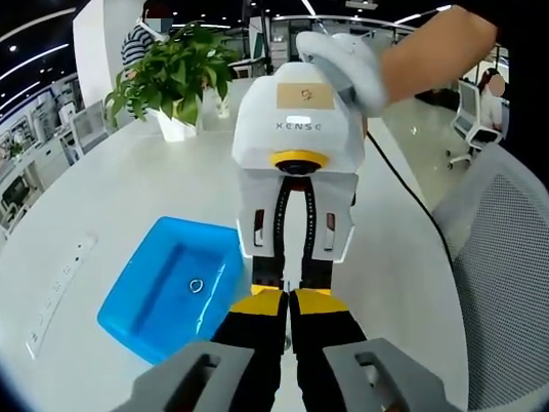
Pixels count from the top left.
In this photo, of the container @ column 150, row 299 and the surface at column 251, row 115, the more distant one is the container @ column 150, row 299.
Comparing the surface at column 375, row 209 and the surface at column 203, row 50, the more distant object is the surface at column 203, row 50.
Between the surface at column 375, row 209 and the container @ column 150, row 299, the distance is 347 millimeters.
